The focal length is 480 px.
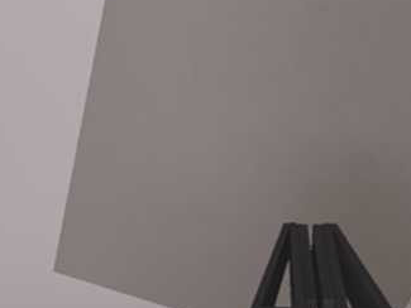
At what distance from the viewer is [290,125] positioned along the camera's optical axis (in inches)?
7.25

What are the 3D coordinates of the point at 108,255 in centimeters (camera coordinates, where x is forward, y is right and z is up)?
(22.8, -4.4, -4.6)

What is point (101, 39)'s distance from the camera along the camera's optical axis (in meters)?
0.183

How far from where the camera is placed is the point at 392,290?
0.210 metres

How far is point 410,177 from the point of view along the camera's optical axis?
184mm

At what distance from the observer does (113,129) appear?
0.653 ft

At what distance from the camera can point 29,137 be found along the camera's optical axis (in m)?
0.277

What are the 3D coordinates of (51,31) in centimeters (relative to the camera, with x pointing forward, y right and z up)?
(24.7, -7.7, 6.2)

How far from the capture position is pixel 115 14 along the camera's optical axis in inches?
6.99

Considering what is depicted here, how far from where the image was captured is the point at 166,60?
182mm

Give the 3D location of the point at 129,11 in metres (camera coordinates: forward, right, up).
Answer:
(0.176, -0.027, 0.052)

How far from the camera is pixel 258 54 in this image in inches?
6.85
